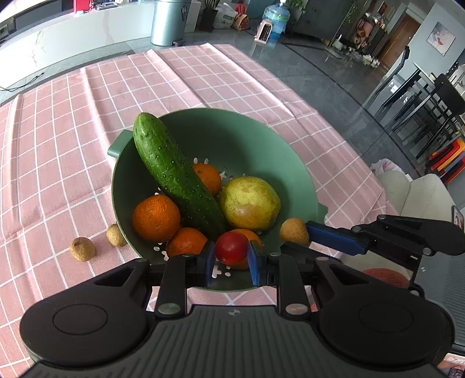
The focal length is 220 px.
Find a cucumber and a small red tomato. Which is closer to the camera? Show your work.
Cucumber: at (159, 151), depth ≈ 17.4 cm
Small red tomato: at (231, 244), depth ≈ 15.0 cm
Comparison: 15.0 < 17.4
Closer: small red tomato
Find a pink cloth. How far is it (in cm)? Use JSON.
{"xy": [58, 129], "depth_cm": 24.9}
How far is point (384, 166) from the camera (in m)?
0.801
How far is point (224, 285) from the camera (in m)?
0.156
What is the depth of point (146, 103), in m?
0.321
